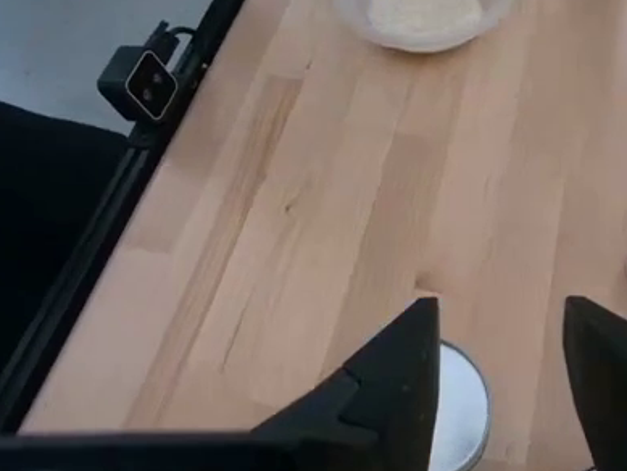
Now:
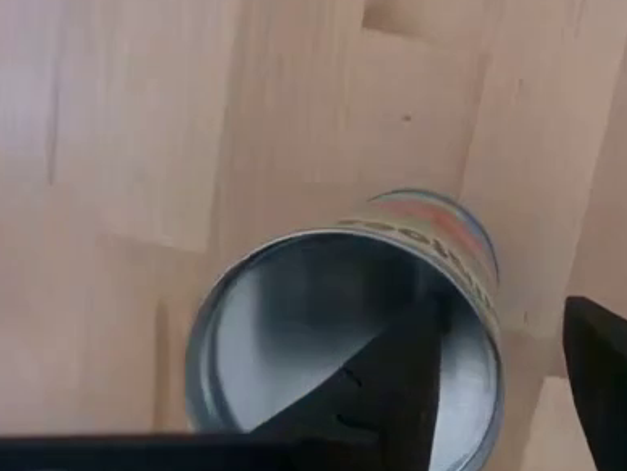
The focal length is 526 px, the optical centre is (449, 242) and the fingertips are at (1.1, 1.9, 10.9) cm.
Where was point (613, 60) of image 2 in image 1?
[543, 301]
